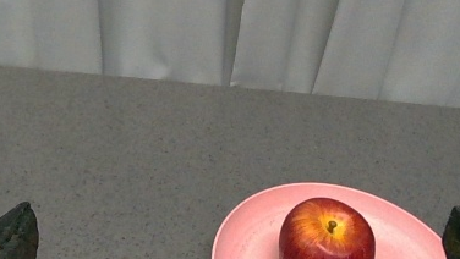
Q1. The apple seen at x=327, y=240 is the target. How far do I shift sideways and vertically to align, in centimeters?
A1. right: 9.9; down: 20.4

Q2. Along the approach vector, what's the offset from the TCP to the apple seen at x=327, y=240, in centimeters? Digits only.
A2. 21.6

